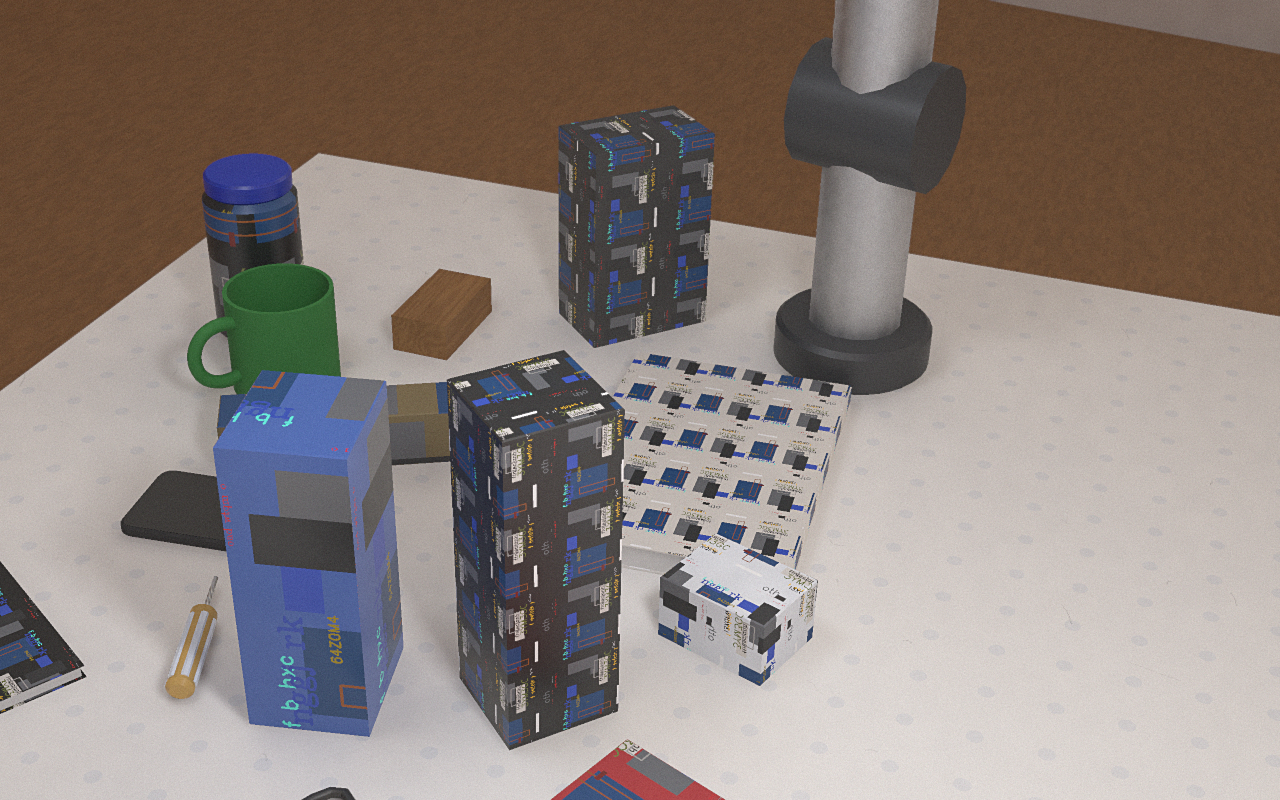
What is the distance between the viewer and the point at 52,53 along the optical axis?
11.981 ft

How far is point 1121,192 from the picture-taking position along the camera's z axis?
314.6 centimetres

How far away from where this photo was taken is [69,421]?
1.175 meters

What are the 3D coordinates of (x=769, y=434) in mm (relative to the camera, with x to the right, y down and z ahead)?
(90, 24, 1149)

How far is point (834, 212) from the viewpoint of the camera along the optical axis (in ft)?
3.905

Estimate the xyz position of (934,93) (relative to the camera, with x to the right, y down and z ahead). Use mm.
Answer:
(200, -208, 1124)

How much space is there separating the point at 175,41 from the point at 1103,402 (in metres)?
2.979

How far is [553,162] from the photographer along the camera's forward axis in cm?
320.4

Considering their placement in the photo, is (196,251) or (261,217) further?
(196,251)

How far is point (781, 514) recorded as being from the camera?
106.8 centimetres

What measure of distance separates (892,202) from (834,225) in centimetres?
4.6

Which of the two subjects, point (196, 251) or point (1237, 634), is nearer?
point (1237, 634)

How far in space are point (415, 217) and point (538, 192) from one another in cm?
12.2

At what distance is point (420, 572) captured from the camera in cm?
103.6

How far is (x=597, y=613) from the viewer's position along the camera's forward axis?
34.83 inches

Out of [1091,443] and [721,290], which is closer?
[1091,443]

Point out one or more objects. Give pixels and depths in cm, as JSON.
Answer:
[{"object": "block", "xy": [441, 314], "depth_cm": 126.1}]

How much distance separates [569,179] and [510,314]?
0.134 meters
